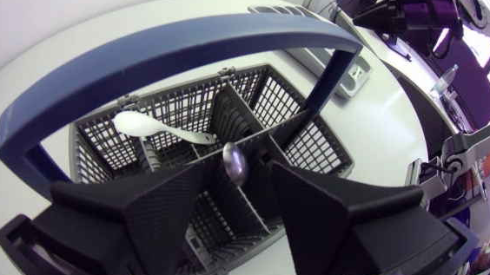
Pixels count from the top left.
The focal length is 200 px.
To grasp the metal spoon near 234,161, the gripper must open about 17mm.
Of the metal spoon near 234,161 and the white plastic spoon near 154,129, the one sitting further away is the white plastic spoon.
